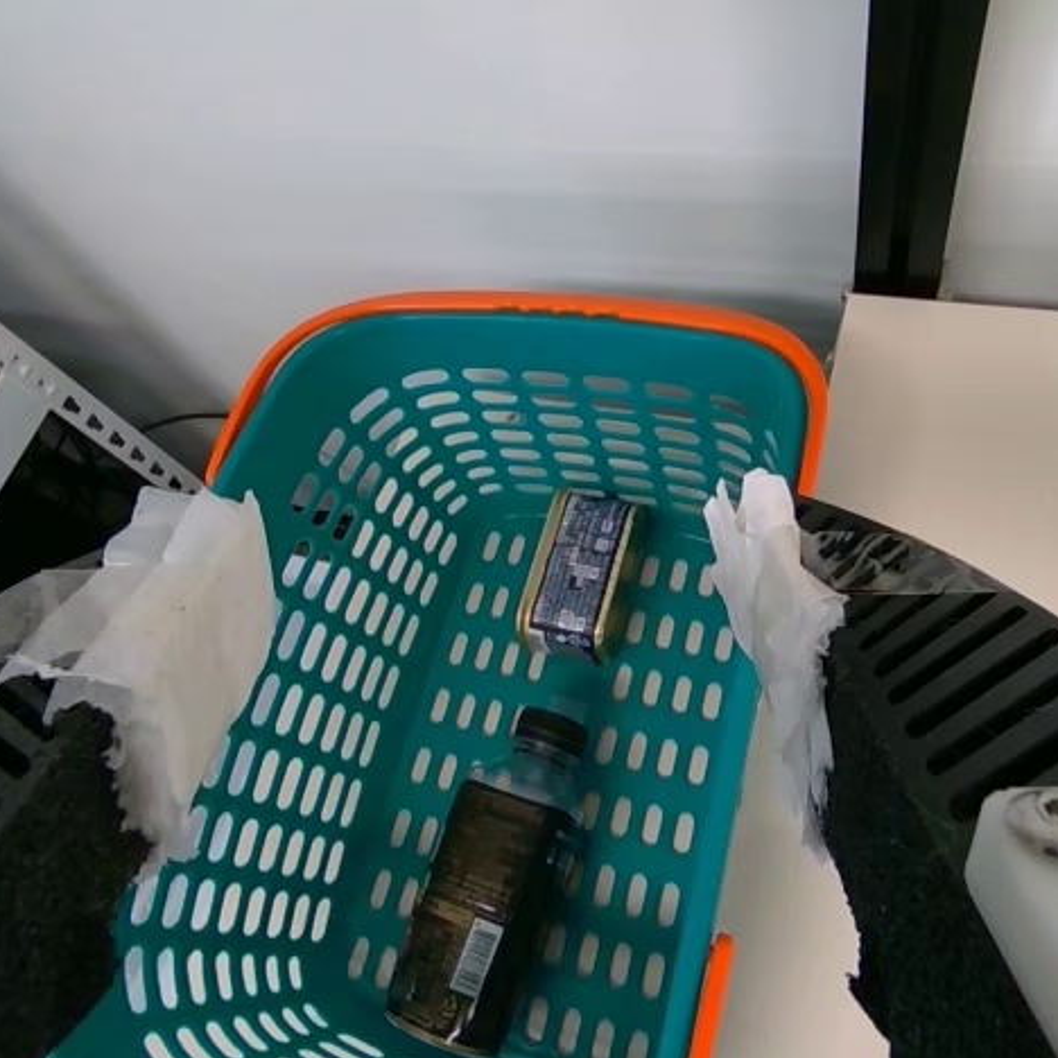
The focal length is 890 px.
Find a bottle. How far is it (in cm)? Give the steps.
Pixel: (512, 828)
Edge pixels: (438, 856), (552, 899)
Apparent size = √((552 − 438)² + (899 − 856)²) = 122 px
True size ≈ 6.2 cm
Distance from the camera = focal length × true size / apparent size = 890 × 6.2 / 122 = 45.2 cm
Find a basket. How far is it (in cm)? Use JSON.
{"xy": [408, 432], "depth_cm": 51.2}
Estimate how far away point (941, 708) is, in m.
0.085
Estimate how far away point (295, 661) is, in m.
0.458
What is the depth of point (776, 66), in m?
0.402
